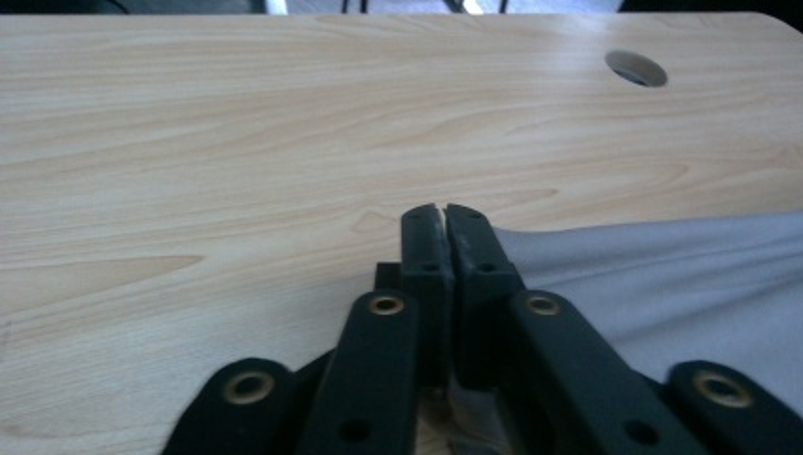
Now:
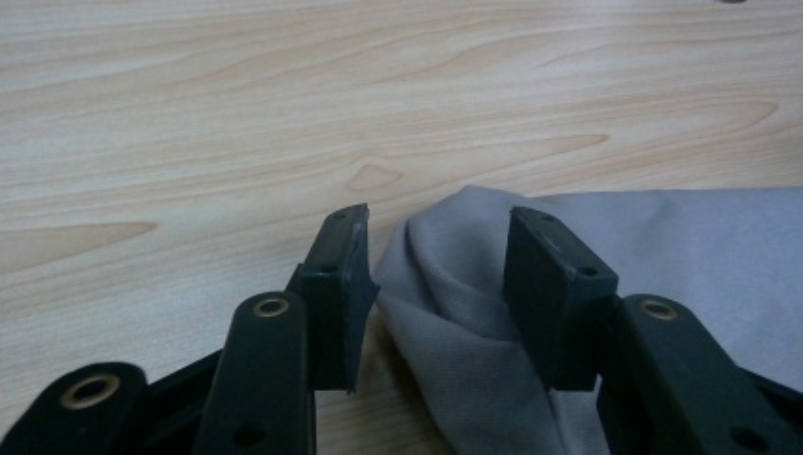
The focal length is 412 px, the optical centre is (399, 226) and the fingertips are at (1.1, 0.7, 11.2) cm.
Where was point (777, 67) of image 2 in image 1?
[687, 137]
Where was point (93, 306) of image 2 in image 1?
[158, 319]
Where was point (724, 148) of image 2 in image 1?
[647, 200]
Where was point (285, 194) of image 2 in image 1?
[303, 234]
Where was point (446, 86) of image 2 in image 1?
[429, 150]
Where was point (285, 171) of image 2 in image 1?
[303, 216]
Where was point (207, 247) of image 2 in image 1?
[244, 275]
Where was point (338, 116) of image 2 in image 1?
[344, 174]
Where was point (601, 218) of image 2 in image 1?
[543, 247]
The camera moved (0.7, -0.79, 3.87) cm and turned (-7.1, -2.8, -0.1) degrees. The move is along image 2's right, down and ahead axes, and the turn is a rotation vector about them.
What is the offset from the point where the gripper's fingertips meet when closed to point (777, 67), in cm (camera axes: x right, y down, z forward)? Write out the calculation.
Same point in image 1: (687, 137)
Lens distortion: small
Corrected for the turn = (687, 137) rotated by (7.1, 2.8, 0.1) degrees = (730, 78)
Disparity in x = 730 - 777 = -47 px
Pixels from centre = 730 - 399 = 331 px
Depth = (focal length * move right - pixels from centre * move ahead) / disparity = (412 * 0.7 - 331 * 3.87) / (-47) = (288.4 - 1280.97) / (-47) = -992.57 / (-47) = 21.1 cm
Right of the camera: about 19.6 cm
Down from the camera: about -8.2 cm
Offset = (right, down, depth) - fingertips = (19.6, -8.2, 21.1) - (1.1, 0.7, 11.2) = (18.5, -8.9, 9.9) cm
Between the fingers? no
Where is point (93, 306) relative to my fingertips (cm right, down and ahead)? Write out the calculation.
Same point in image 1: (158, 319)
Lens distortion: small
Corrected for the turn = (158, 319) rotated by (7.1, 2.8, 0.1) degrees = (189, 264)
Disparity in x = 189 - 93 = 96 px
Pixels from centre = 189 - 399 = -210 px
Depth = (focal length * move right - pixels from centre * move ahead) / disparity = (412 * 0.7 - (-210) * 3.87) / 96 = (288.4 - (-812.7)) / 96 = 1101.1 / 96 = 11.5 cm
Right of the camera: about -8.7 cm
Down from the camera: about 2.2 cm
Offset = (right, down, depth) - fingertips = (-8.7, 2.2, 11.5) - (1.1, 0.7, 11.2) = (-9.8, 1.5, 0.3) cm
Between the fingers? no
